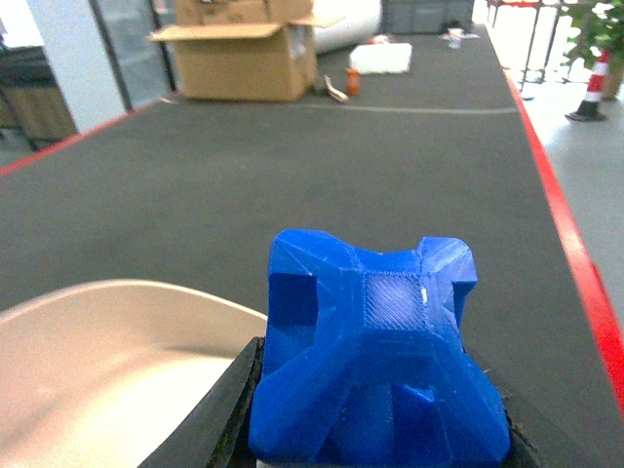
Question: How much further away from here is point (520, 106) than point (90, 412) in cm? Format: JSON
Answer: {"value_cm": 91.5}

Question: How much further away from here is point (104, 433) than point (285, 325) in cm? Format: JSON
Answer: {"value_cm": 11.6}

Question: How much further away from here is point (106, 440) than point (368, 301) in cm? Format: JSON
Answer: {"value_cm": 13.2}

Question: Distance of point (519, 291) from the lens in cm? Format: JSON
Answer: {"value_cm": 52.5}

